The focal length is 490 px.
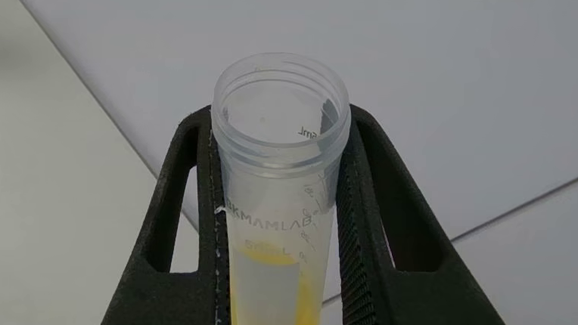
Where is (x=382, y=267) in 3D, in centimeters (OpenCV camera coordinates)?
(1.5, 1.8, 8.6)

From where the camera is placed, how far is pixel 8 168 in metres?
0.347

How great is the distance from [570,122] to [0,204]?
1.197 feet

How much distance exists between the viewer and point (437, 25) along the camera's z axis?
296mm

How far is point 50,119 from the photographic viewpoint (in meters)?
0.393

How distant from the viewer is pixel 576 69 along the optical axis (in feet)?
0.904

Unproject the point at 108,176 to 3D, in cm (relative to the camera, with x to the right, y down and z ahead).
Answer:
(-15.3, 1.2, 40.4)

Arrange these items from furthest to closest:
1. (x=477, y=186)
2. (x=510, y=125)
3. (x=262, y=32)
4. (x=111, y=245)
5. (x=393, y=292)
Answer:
(x=111, y=245), (x=262, y=32), (x=477, y=186), (x=510, y=125), (x=393, y=292)

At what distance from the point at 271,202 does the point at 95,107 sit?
0.366 metres

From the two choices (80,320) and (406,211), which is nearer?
(406,211)

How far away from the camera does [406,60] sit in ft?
1.022

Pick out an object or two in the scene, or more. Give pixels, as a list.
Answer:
- clear test tube (278, 198)

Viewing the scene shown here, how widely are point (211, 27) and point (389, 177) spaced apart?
0.285 meters

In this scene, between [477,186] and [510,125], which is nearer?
[510,125]

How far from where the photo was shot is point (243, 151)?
0.108 meters

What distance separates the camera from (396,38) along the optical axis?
0.309m

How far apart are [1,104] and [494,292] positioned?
389 mm

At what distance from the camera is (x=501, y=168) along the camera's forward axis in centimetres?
31.3
